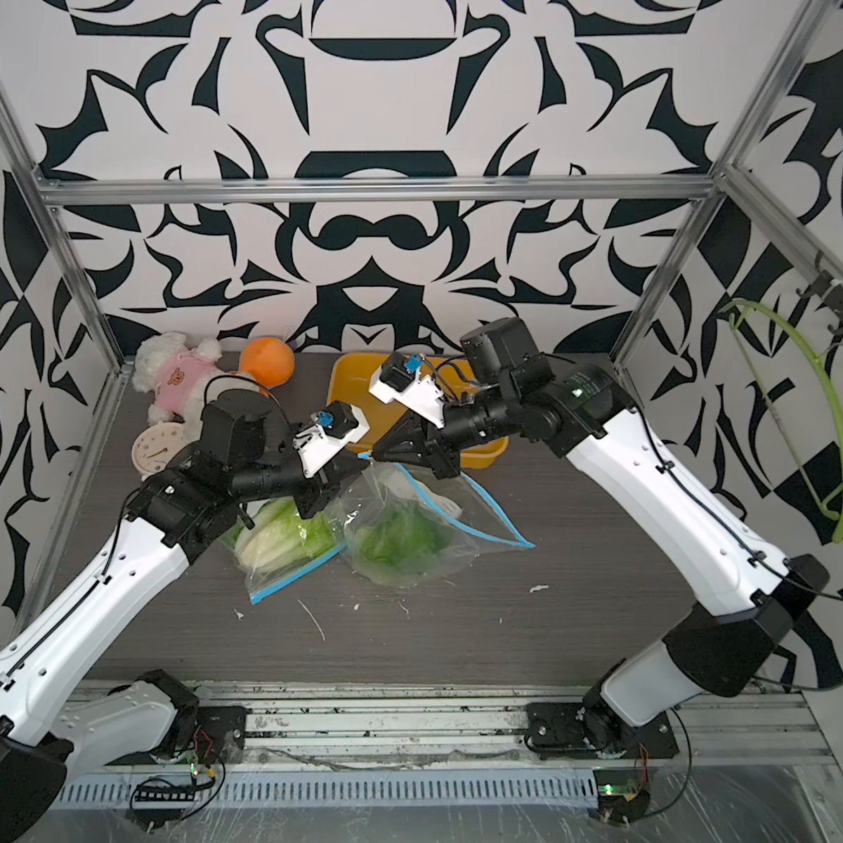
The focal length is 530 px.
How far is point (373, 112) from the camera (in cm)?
86.7
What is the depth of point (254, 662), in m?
0.828
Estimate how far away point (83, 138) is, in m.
0.885
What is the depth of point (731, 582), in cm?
42.4
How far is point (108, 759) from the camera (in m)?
0.549
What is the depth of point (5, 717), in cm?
38.4
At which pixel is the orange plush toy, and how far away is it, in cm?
(269, 360), 112.2 cm
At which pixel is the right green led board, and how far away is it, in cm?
(619, 792), 71.2 cm
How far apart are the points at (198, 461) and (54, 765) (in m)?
0.271
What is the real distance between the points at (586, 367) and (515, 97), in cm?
57.5
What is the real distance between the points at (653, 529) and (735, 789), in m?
0.535
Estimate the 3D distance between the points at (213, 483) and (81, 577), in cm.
14.3
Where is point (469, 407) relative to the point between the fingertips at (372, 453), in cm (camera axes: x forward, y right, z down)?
-7.9, 10.2, -5.6
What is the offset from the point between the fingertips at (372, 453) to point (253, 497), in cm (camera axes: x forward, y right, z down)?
-8.2, -13.4, 4.2
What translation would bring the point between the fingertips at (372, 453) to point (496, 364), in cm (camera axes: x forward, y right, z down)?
-11.1, 12.2, -10.1
